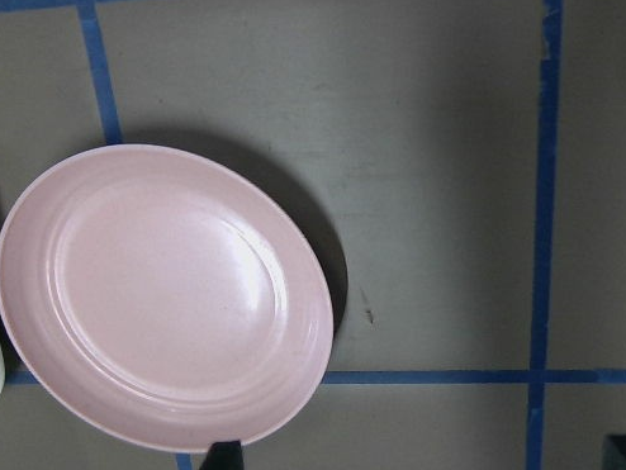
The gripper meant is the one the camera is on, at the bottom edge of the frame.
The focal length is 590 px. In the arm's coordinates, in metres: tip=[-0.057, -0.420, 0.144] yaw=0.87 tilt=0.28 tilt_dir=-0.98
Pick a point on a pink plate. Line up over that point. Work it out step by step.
Pink plate: at (165, 302)
Where the gripper would land: (420, 229)
Error right in the image ≈ -0.151 m
Error up in the image ≈ -0.049 m
Image right, in the arm's axes = (cos(yaw), sin(yaw)) = (cos(0.87), sin(0.87)) = (0.645, 0.764)
Image up, in the arm's axes = (-sin(yaw), cos(yaw)) = (-0.764, 0.645)
Move = error right × image right + error up × image up = -0.151 × (0.645, 0.764) + (-0.049) × (-0.764, 0.645) = (-0.060, -0.147) m
Target = tip + move = (-0.057, -0.420) + (-0.060, -0.147) = (-0.117, -0.567) m
Distance to move = √((-0.060)² + (-0.147)²) = 0.159 m
Lined up before moving (within 0.02 m)? 0.159 ≥ 0.02, so no
